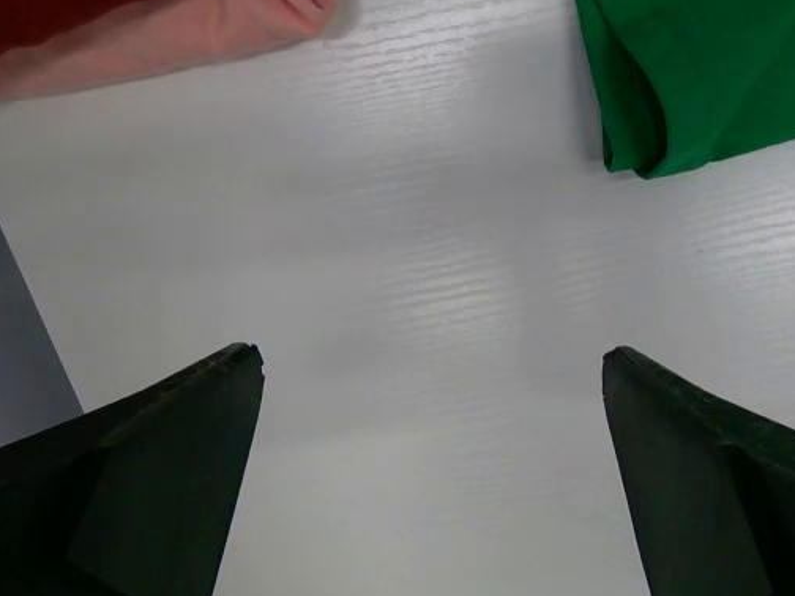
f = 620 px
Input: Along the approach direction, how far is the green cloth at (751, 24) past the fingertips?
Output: 10.4 cm along the approach axis.
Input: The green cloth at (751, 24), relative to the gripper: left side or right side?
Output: Right.
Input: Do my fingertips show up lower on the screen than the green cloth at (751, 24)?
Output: Yes.
